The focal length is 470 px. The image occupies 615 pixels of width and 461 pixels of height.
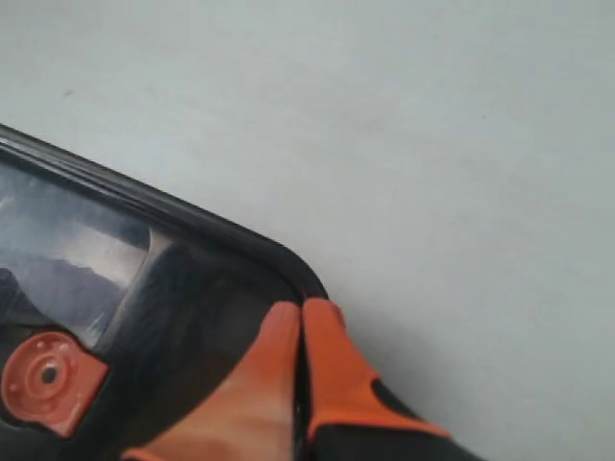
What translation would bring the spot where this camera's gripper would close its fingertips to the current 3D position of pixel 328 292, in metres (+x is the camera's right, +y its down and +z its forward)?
(0.012, 0.010, 0.120)

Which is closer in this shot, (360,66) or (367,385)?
(367,385)

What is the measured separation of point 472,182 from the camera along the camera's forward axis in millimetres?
257

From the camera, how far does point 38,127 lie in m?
0.288

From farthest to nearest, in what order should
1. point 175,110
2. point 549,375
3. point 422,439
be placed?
point 175,110
point 549,375
point 422,439

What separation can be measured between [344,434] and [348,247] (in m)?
0.185

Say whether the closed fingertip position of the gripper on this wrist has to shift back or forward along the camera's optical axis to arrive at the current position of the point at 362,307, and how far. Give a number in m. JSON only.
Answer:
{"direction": "forward", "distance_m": 0.117}

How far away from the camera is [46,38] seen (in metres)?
0.313

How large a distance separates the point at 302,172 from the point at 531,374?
0.151 m

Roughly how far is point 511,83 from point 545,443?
189mm

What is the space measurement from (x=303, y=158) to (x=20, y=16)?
0.729 feet

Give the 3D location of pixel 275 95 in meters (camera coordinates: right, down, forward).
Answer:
(-0.018, -0.069, 0.286)

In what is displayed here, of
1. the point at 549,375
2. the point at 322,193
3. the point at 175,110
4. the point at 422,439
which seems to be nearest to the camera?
the point at 422,439

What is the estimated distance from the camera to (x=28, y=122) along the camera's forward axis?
29.0 centimetres

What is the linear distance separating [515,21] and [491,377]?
210mm

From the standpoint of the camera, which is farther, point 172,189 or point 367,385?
point 172,189

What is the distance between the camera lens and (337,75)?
0.288 meters

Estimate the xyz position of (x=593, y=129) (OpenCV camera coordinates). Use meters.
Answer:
(0.158, -0.045, 0.263)

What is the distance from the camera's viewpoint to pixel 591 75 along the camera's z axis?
27.6 centimetres

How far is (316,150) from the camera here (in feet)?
0.888

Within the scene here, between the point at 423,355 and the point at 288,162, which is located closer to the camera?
the point at 423,355

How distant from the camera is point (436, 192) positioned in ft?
0.841

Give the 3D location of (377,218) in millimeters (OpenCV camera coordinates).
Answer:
(38, 4, 253)

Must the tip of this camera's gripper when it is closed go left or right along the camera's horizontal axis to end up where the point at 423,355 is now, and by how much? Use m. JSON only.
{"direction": "right", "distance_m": 0.057}

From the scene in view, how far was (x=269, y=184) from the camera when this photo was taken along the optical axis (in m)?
0.265

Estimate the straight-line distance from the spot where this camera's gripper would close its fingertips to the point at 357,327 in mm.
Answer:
119

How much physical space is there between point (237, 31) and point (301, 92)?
0.208 ft
